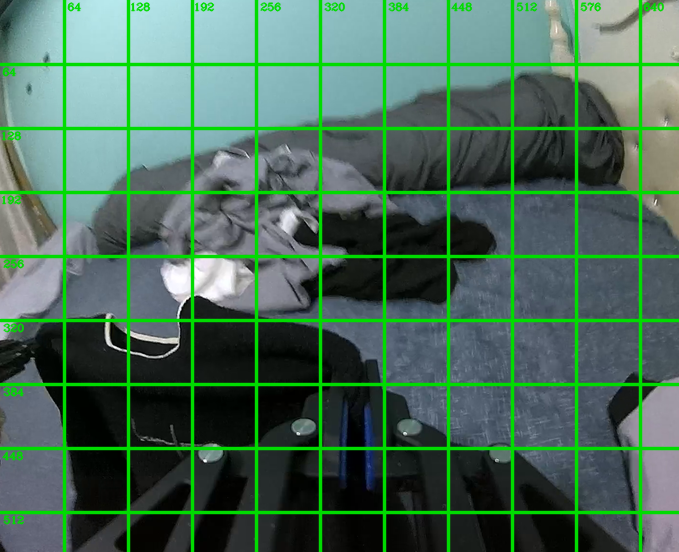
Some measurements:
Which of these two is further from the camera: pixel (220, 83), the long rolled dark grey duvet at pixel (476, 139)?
pixel (220, 83)

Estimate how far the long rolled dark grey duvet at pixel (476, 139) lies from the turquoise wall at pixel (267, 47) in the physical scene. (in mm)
about 727 mm

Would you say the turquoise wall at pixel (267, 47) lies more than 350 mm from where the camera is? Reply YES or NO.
YES

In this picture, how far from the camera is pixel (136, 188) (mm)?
about 856 mm

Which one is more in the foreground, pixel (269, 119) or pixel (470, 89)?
pixel (470, 89)

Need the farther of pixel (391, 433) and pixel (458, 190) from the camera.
pixel (458, 190)

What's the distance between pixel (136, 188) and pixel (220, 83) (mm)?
about 477 mm

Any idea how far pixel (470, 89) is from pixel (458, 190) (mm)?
about 369 mm

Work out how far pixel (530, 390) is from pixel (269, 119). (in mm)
about 1041 mm

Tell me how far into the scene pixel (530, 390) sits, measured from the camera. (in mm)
about 274 mm

